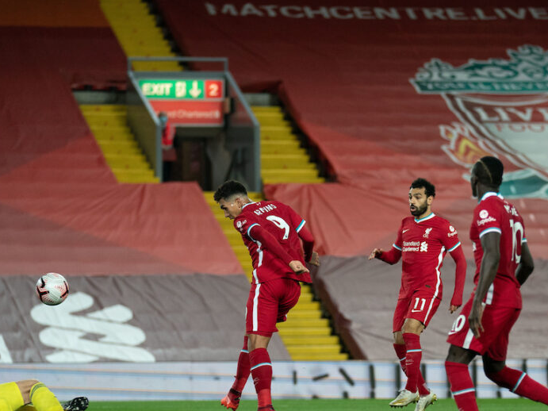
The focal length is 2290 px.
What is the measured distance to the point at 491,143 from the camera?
147 ft

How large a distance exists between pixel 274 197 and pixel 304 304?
3.44m

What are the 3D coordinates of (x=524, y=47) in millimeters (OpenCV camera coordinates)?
(5421, -3423, 49570)

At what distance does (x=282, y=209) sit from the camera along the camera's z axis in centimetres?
1819

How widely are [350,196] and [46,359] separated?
31.4 ft

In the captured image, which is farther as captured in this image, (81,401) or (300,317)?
(300,317)

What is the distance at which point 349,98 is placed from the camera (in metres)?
45.8

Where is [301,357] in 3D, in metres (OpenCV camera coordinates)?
(0.42, 2.31, 34.79)

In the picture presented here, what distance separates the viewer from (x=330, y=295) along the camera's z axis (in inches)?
1433

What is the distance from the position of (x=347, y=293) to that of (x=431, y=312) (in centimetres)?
1554

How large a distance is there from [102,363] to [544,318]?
343 inches

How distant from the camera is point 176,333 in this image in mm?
34253

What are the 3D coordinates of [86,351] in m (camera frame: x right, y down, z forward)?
(-2.69, 2.11, 33.01)

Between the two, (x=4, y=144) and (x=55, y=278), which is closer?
(x=55, y=278)

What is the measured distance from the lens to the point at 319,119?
4451 cm

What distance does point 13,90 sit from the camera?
141ft

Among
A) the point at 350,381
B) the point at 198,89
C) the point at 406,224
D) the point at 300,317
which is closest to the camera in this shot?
the point at 406,224

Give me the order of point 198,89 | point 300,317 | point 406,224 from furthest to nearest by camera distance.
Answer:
point 198,89, point 300,317, point 406,224

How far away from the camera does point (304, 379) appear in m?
31.0

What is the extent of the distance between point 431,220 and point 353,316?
14704 mm

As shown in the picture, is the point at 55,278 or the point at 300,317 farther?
the point at 300,317

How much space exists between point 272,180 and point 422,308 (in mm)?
21771

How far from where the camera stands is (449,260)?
126 feet
